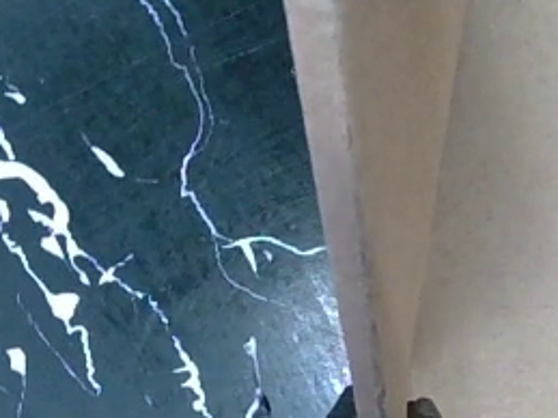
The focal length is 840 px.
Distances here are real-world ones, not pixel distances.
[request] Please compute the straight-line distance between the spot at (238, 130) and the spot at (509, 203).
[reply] 7.3 cm
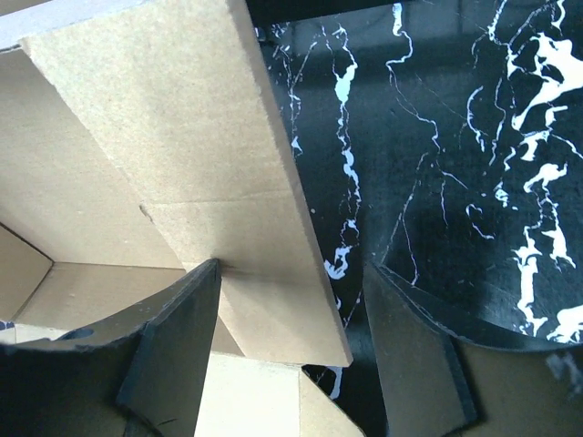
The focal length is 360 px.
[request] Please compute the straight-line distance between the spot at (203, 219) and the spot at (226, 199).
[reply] 1.6 cm
